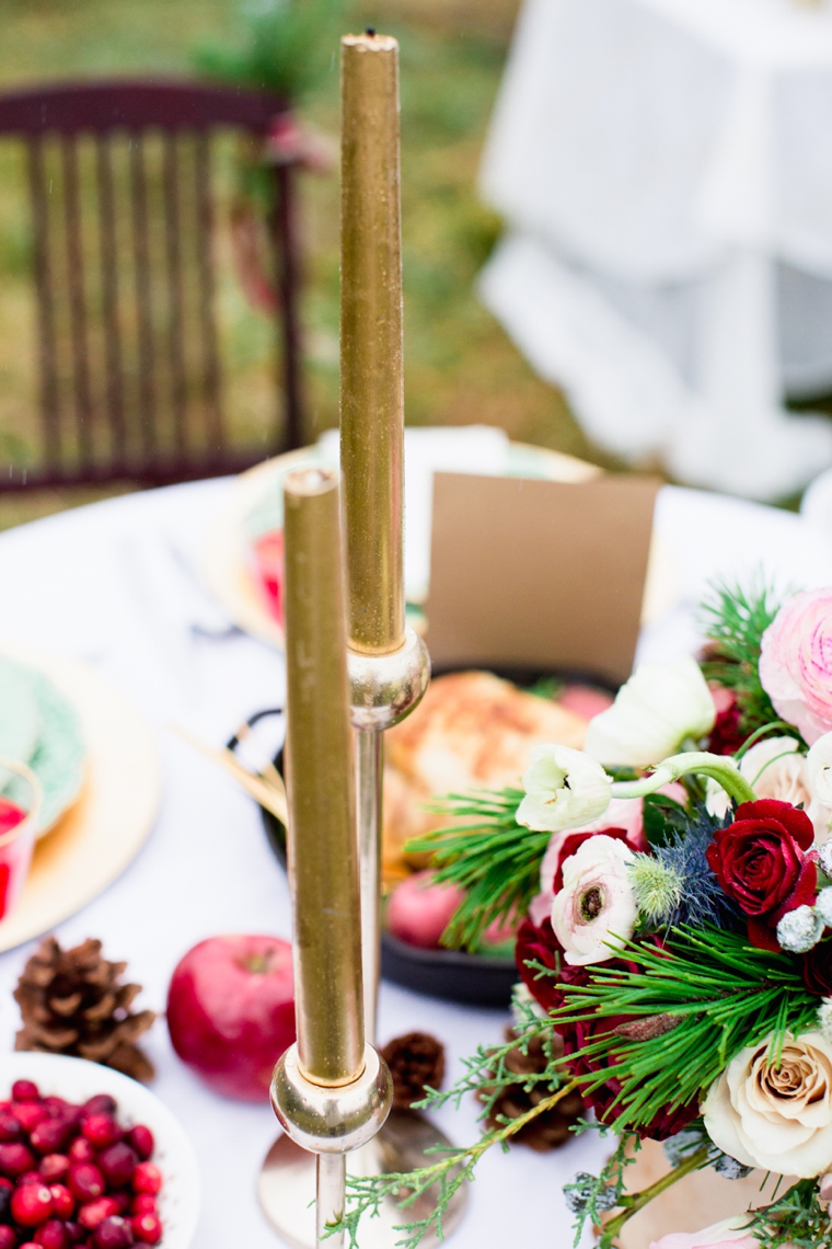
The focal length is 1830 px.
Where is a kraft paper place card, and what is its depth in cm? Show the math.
Location: (539, 573)
Opposite edges: (431, 583), (646, 561)
Apparent span = sqrt((646 - 431)^2 + (583 - 561)^2) = 216 px
Actual span ≈ 12.1 cm
Distance from the camera = focal length * actual span / apparent span = 1830 * 12.1 / 216 = 102.5 cm
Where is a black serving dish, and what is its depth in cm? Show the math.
Location: (435, 963)
Opposite edges: (435, 675), (438, 997)
Apparent span = sqrt((438 - 435)^2 + (997 - 675)^2) = 322 px
Actual span ≈ 15.4 cm
Distance from the camera = focal length * actual span / apparent span = 1830 * 15.4 / 322 = 87.5 cm
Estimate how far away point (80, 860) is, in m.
0.98
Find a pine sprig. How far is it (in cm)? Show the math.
Location: (701, 1006)
Opposite edges: (572, 1058), (798, 973)
Apparent span = sqrt((798 - 572)^2 + (1058 - 973)^2) = 241 px
Actual span ≈ 8.8 cm
Distance from the camera = focal length * actual span / apparent span = 1830 * 8.8 / 241 = 66.8 cm
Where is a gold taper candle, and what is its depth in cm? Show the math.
Location: (370, 341)
Opposite edges: (366, 36), (376, 651)
Apparent span = sqrt((376 - 366)^2 + (651 - 36)^2) = 615 px
Actual span ≈ 22.1 cm
Distance from the camera = focal length * actual span / apparent span = 1830 * 22.1 / 615 = 65.8 cm
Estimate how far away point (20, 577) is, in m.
1.25
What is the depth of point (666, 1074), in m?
0.65
